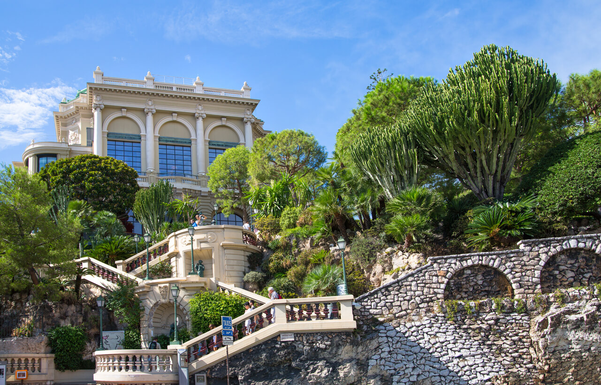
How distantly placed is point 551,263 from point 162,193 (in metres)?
21.9

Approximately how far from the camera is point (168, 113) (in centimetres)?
4569

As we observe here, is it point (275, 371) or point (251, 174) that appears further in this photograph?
point (251, 174)

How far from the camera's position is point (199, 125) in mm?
45844

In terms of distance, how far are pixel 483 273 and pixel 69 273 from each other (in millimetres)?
16330

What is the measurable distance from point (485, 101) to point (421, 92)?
4.95m

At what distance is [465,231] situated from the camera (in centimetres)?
2091

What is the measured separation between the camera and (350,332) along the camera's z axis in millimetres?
18500

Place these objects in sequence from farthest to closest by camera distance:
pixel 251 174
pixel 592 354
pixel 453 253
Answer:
pixel 251 174, pixel 453 253, pixel 592 354

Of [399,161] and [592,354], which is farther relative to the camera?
[399,161]

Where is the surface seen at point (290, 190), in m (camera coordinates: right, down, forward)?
(-0.56, -0.13, 30.62)

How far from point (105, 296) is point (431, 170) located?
16.1 metres

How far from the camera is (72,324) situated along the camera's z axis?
69.3ft

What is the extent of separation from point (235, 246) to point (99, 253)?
284 inches

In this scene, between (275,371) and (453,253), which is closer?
(275,371)

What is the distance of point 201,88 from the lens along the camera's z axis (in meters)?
46.7

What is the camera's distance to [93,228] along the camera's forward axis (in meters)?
31.6

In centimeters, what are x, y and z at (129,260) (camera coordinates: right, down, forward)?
(-804, 319, 2525)

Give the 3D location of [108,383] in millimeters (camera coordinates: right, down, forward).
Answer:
(-6243, 6197, 17453)

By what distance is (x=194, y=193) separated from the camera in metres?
41.5

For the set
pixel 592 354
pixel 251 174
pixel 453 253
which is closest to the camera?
pixel 592 354

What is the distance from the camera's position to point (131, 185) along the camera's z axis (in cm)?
3744

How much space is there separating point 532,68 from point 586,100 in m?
8.41
